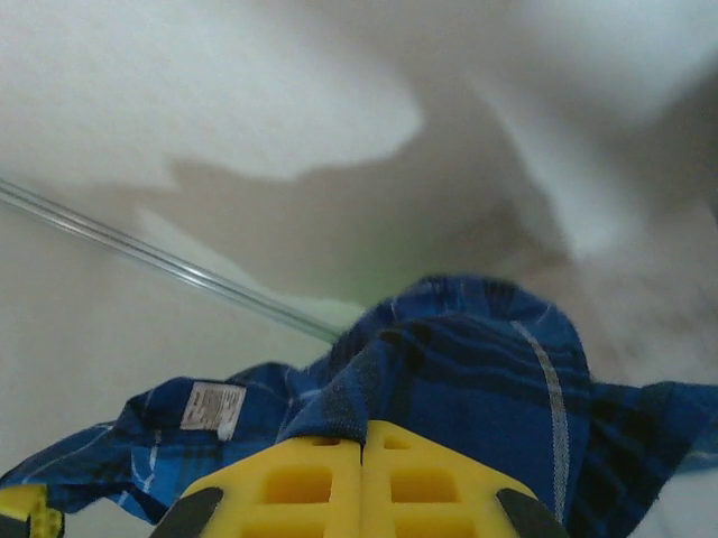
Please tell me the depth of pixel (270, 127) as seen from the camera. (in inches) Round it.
Somewhere near 22 inches.
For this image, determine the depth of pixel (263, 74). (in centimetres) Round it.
Its depth is about 49 centimetres.
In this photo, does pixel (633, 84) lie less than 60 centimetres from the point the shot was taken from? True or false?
true
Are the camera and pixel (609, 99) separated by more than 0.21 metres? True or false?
true
